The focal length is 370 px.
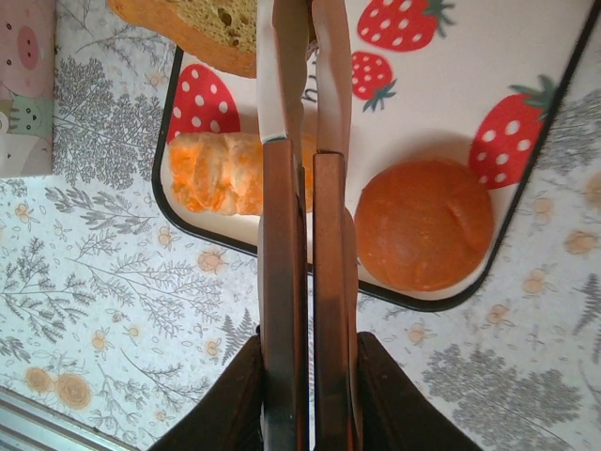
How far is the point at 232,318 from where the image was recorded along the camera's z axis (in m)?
0.320

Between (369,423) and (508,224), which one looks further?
(508,224)

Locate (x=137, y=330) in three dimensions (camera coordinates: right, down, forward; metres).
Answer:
(-0.153, 0.094, 0.339)

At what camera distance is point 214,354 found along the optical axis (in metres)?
0.330

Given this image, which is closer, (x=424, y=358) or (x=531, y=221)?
(x=531, y=221)

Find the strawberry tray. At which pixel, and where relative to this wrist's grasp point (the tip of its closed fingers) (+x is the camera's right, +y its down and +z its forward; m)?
(413, 94), offset (0.078, -0.128, 0.164)

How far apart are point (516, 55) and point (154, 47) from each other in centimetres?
26.7

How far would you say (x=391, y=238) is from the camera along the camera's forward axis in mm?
234

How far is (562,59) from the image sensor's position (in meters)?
0.239

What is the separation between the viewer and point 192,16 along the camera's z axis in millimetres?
109

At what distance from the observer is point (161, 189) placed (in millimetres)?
292

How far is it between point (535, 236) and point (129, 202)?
0.327m

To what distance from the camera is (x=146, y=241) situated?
1.051 feet

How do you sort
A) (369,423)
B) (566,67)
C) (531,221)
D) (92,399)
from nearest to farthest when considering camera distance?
(369,423)
(566,67)
(531,221)
(92,399)

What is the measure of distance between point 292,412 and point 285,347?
0.013m

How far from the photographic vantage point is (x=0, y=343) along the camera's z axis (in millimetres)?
369

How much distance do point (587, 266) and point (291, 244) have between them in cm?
28.2

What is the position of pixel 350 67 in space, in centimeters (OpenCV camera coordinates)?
(1.3, -4.2, 9.5)
